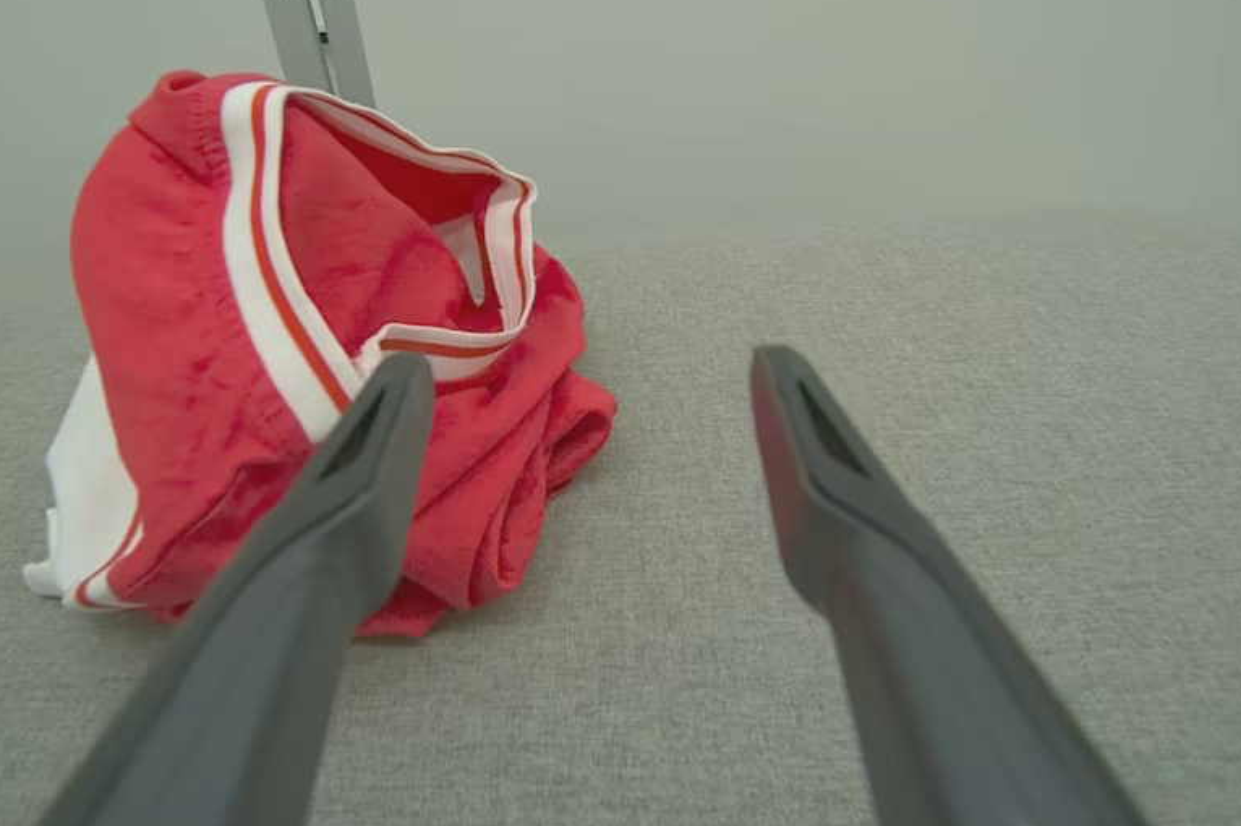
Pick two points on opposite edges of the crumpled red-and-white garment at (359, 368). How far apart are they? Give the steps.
Physical size ~ 15.1 cm
Endpoints: (88, 330), (616, 405)
Size in the image = sqrt((616 - 88)**2 + (405 - 330)**2) = 533 px
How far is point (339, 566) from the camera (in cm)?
7.9
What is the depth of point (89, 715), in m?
0.211
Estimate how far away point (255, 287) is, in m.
0.188
